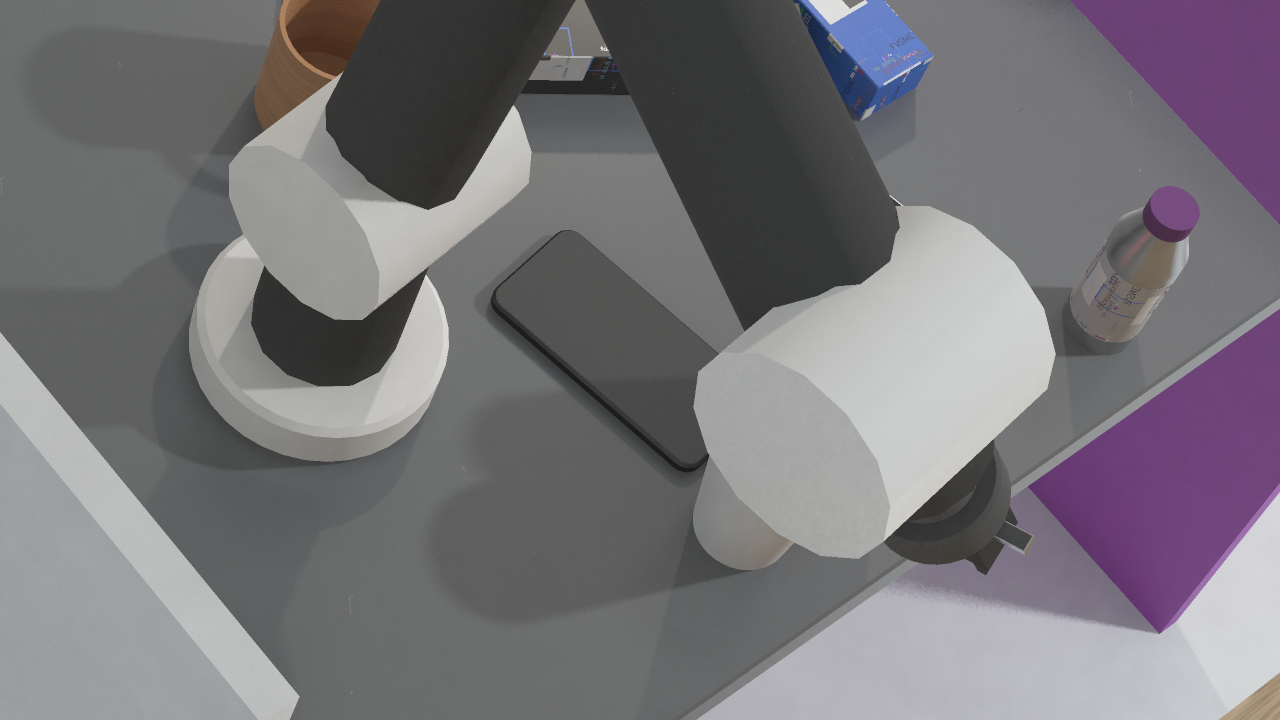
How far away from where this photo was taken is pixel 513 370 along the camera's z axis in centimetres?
237.0

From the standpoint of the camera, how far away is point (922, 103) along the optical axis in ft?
8.339

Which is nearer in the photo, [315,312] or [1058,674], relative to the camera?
[315,312]

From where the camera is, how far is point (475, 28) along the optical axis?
1.984 m

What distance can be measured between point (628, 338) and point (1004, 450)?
23.1cm

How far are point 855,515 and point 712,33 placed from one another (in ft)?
0.720

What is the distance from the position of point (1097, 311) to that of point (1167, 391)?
2.346 ft

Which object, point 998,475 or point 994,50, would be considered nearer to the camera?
point 998,475

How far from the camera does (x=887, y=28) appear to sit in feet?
8.260

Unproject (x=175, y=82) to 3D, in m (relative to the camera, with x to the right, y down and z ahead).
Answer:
(-0.268, -0.160, 2.411)

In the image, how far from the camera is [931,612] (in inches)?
128.59

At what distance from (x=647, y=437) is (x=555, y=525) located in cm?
7.9

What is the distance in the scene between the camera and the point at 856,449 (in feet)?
5.756

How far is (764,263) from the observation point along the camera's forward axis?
1800 mm

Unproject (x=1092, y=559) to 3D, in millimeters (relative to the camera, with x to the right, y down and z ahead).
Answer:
(361, 159, 3330)

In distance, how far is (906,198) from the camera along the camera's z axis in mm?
2502

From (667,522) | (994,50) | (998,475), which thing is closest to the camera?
(998,475)
